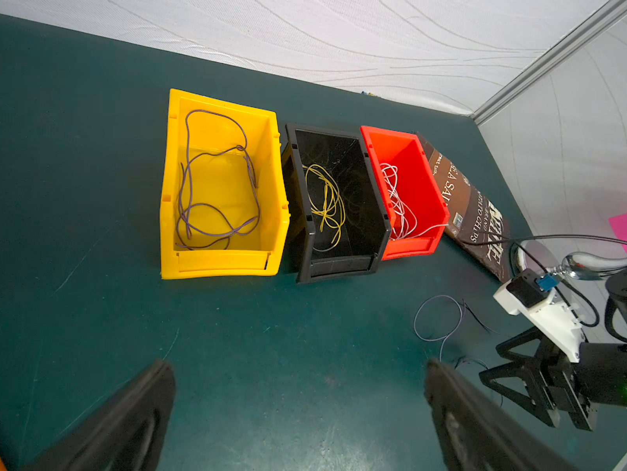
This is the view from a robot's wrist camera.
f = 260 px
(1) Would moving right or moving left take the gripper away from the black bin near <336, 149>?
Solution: left
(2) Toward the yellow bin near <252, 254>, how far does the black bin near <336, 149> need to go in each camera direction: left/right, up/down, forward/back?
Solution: left by 10.4 cm, down by 13.3 cm, back by 10.5 cm
